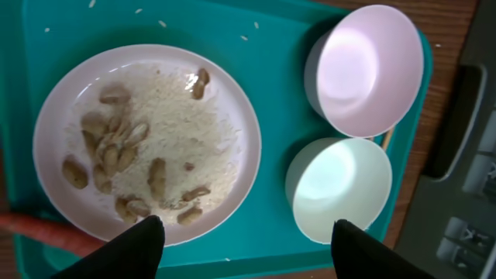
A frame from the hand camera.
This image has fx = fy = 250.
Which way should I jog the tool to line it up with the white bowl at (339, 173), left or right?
right
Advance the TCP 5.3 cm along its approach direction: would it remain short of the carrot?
yes
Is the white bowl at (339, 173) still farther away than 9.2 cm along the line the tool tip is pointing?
yes
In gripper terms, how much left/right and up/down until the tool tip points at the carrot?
15.9 cm to the left / 8.8 cm down
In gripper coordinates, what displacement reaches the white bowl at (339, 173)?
11.1 cm to the right / 9.9 cm down / 18.7 cm forward
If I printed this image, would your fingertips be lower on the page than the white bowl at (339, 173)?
yes
